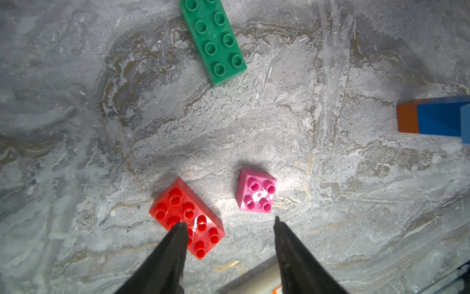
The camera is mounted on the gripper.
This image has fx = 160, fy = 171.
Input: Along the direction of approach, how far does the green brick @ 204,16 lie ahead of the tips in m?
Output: 0.096m
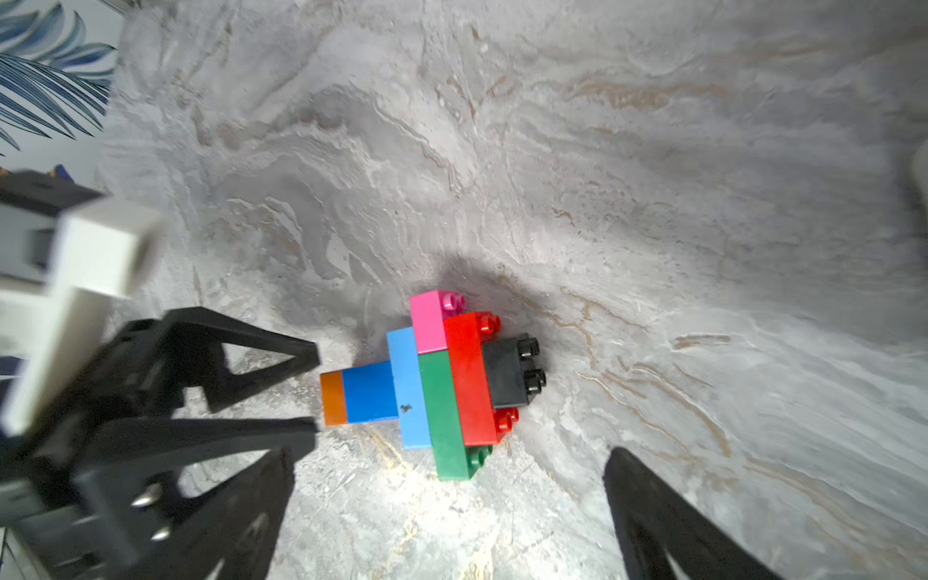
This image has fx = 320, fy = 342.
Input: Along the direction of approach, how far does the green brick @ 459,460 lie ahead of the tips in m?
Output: 0.050m
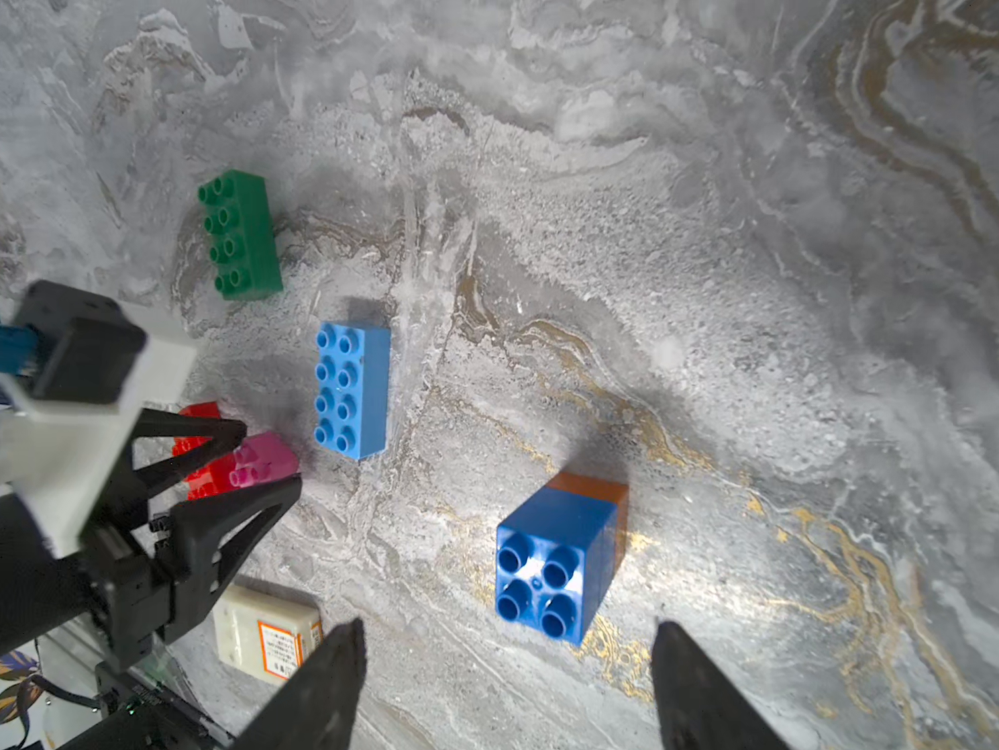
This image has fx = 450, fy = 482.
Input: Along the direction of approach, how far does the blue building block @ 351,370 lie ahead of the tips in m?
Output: 0.145m
